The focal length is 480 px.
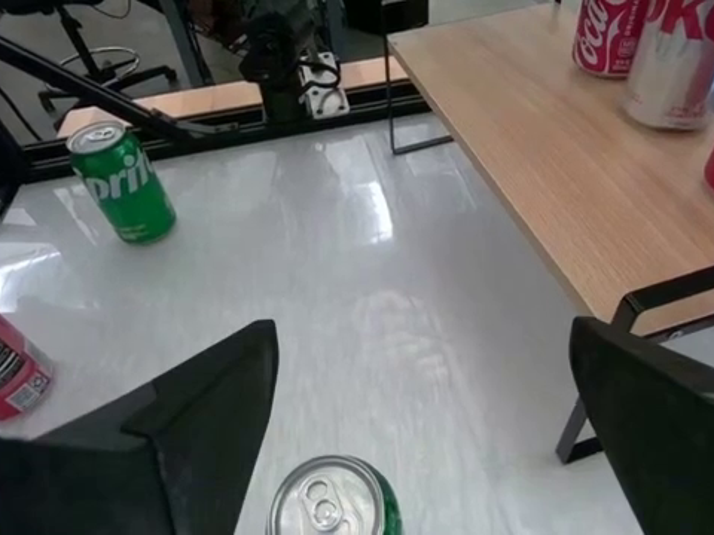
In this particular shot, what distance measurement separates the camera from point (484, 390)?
386mm

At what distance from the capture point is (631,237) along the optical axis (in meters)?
0.28

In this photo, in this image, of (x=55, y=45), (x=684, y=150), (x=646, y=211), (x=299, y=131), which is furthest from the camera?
(x=55, y=45)

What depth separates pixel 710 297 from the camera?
242 millimetres

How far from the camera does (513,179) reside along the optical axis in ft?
1.08

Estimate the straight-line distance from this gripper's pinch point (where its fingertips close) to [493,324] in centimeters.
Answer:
33.7

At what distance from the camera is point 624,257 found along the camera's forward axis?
0.27 metres

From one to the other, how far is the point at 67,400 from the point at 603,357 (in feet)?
1.50

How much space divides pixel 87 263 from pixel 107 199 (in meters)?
0.09

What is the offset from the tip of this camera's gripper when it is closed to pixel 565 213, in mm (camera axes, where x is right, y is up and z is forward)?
(118, 53, 192)

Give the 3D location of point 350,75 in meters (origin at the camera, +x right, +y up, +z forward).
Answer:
(-0.009, 0.306, 0.765)

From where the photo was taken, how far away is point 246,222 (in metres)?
0.56

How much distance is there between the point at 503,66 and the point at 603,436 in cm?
42.5

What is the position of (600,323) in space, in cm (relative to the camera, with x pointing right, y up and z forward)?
(5.1, -1.2, 9.9)

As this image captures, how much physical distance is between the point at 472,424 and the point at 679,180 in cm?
22.7

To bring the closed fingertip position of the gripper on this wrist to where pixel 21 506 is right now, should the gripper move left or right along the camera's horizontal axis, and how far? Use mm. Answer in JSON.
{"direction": "left", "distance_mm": 44}

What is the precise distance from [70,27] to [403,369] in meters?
2.83

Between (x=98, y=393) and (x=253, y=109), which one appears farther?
(x=253, y=109)

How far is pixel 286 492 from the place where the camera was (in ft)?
0.76

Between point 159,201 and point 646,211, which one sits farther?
point 159,201

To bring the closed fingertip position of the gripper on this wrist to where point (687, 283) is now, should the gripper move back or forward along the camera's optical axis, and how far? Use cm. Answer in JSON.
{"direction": "forward", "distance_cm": 10.5}

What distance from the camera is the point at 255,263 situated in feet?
1.69

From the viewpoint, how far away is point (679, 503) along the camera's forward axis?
7.2cm

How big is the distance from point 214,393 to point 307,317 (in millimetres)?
384

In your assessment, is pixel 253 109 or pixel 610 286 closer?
pixel 610 286

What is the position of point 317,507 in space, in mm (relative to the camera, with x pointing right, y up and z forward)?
(-18, -111, 224)

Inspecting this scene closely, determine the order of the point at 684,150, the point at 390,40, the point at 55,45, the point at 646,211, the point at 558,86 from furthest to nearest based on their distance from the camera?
1. the point at 55,45
2. the point at 390,40
3. the point at 558,86
4. the point at 684,150
5. the point at 646,211
